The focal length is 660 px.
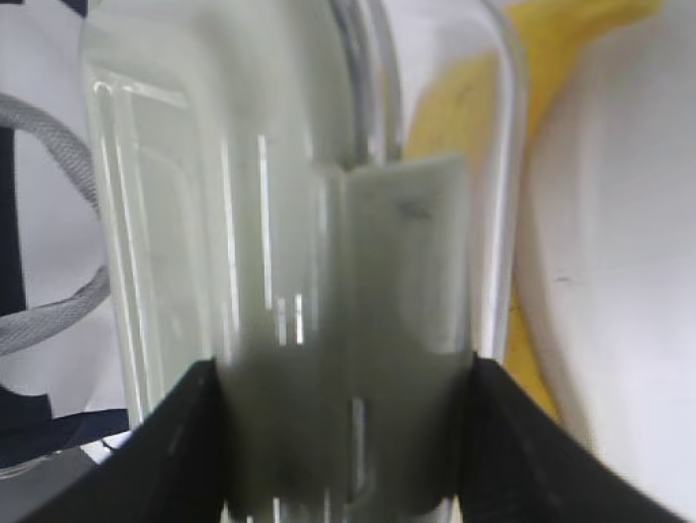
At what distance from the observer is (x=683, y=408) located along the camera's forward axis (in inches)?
8.00

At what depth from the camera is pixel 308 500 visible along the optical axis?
4.19 inches

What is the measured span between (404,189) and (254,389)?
0.134 feet

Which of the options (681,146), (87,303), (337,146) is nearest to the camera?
(337,146)

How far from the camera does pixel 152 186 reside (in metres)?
0.131

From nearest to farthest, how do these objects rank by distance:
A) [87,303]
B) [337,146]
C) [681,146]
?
[337,146] < [681,146] < [87,303]

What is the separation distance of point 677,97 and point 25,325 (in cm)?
26.8

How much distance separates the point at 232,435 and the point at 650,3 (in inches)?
6.55

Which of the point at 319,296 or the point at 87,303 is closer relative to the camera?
the point at 319,296

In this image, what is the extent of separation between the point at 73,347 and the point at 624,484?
0.306 m

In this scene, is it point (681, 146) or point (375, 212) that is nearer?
point (375, 212)

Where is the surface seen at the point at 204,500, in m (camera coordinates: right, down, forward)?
(-0.020, 0.034, 0.094)

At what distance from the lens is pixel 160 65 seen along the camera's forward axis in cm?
11.5

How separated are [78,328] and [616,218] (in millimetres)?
253

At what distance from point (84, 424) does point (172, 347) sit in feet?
0.847

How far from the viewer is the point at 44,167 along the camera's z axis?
0.310 meters

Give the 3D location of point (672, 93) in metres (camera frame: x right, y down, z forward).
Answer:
(0.091, -0.047, 0.189)

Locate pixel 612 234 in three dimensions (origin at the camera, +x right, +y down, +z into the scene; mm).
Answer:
(83, -9, 210)

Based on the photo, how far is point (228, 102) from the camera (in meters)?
0.098

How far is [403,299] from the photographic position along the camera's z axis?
0.094m

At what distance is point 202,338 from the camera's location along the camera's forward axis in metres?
0.128

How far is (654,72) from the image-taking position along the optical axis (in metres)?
0.192

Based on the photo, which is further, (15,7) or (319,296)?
(15,7)
